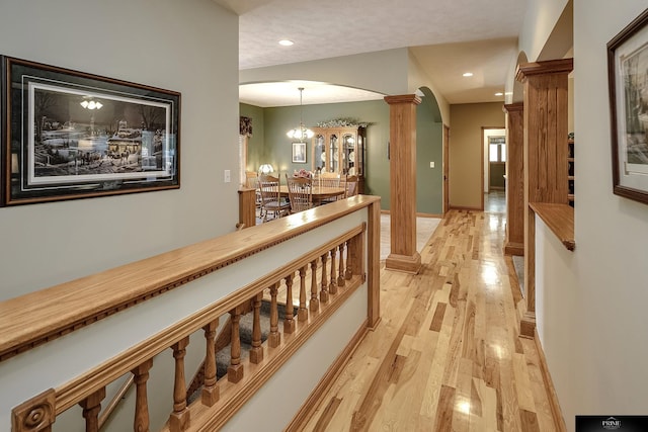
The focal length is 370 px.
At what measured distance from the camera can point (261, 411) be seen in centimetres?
144

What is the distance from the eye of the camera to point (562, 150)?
2.56 metres

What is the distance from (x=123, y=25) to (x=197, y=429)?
219 centimetres

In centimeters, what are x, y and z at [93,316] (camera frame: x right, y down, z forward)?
(-48, 21, 77)

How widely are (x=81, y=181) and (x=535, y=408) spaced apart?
8.66 ft

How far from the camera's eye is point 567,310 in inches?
66.2

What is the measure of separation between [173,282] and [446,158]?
8.17m

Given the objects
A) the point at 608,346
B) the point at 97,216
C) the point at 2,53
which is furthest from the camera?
the point at 97,216

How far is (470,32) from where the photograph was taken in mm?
3730

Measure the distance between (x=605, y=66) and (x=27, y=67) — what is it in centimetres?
230

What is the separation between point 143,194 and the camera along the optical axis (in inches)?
93.4

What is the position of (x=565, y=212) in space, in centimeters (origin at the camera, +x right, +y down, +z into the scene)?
(146, -2, 226)

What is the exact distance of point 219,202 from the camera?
3064mm

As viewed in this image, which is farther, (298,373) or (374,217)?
(374,217)

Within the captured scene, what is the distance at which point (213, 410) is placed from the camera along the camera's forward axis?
1186 millimetres

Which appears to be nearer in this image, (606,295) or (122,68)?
(606,295)

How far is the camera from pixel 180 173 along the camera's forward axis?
2648 mm

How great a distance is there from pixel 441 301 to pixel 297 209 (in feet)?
10.1

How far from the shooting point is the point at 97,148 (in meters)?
2.06

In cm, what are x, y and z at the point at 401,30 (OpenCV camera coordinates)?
(75, -180, 363)

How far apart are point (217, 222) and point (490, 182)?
13729 mm

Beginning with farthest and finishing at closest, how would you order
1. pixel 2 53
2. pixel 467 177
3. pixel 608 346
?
pixel 467 177 > pixel 2 53 > pixel 608 346
